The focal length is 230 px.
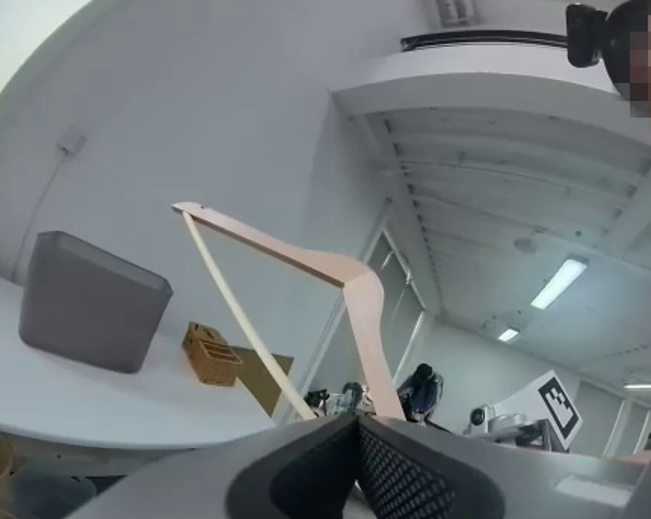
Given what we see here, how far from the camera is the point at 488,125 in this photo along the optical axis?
4.263 ft

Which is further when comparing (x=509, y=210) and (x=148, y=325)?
(x=509, y=210)

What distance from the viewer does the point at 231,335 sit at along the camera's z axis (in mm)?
1269

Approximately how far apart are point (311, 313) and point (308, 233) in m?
0.640

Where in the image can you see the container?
(94, 299)

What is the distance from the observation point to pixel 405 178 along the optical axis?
7.342 feet

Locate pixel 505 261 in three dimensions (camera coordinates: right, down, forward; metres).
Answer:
(2.206, -0.059, 2.337)

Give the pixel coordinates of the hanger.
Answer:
(363, 323)

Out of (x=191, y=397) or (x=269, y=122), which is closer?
(x=191, y=397)

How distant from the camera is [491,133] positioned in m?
1.327

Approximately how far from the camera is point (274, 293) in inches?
57.89

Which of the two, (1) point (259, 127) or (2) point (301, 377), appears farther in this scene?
(2) point (301, 377)

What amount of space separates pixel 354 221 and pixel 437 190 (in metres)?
0.956

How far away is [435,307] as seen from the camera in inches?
185.36

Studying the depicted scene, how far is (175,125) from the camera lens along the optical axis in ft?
2.833

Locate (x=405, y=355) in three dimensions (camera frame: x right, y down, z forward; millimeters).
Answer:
(1862, 2218, 4767)

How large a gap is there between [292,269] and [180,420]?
1189mm

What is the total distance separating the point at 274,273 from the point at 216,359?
821 mm

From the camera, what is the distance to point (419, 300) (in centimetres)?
452.2
